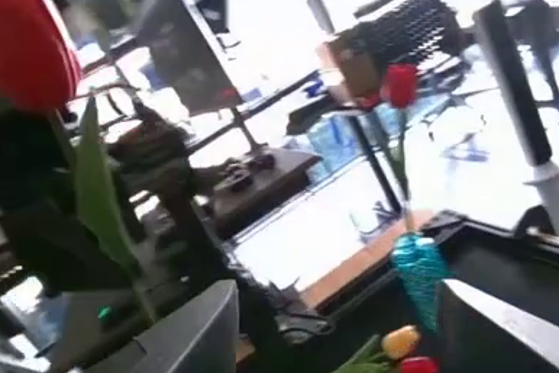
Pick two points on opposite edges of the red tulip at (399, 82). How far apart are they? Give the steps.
Physical size ≈ 4.4 cm
Endpoints: (399, 64), (399, 108)
Apparent size = 108 − 64 = 44 px
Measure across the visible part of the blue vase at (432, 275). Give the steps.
Physical size ≈ 5.7 cm
Endpoints: (406, 288), (448, 268)
Apparent size = √((448 − 406)² + (288 − 268)²) = 47 px
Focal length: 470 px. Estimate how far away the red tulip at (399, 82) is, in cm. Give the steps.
Distance = focal length × physical size / apparent size = 470 × 4.4 / 44 = 47.0 cm
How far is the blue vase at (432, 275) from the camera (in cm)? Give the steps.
Distance = focal length × physical size / apparent size = 470 × 5.7 / 47 = 57.0 cm
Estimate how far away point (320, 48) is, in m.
2.39
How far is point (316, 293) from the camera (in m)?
0.83
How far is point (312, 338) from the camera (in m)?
0.71
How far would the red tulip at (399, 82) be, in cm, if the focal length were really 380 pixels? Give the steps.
Distance = focal length × physical size / apparent size = 380 × 4.4 / 44 = 38.0 cm
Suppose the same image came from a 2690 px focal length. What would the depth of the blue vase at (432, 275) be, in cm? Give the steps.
Distance = focal length × physical size / apparent size = 2690 × 5.7 / 47 = 326.2 cm
